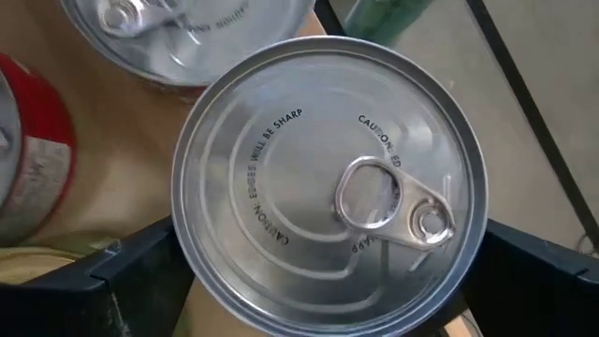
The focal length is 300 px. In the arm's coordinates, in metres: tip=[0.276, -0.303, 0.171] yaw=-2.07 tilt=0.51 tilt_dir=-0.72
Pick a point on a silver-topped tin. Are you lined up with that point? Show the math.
Silver-topped tin: pixel (328, 188)
Spot straight below the gripper: (328, 220)
Offset right in the image ≈ -0.007 m
Offset up in the image ≈ 0.009 m
Image right, in the arm's axes = (cos(yaw), sin(yaw)) = (cos(-2.07), sin(-2.07)) = (-0.479, -0.878)
Image up, in the arm's axes = (-sin(yaw), cos(yaw)) = (0.878, -0.479)
Move = offset right · image right + offset up · image up = -0.007 · (-0.479, -0.878) + 0.009 · (0.878, -0.479) = (0.011, 0.002) m
Goal = tip + move = (0.276, -0.303) + (0.011, 0.002) = (0.287, -0.301) m
Length of the move = √(0.011² + 0.002²) = 0.011 m
Lined up (within 0.02 m)? 0.011 < 0.02, so yes
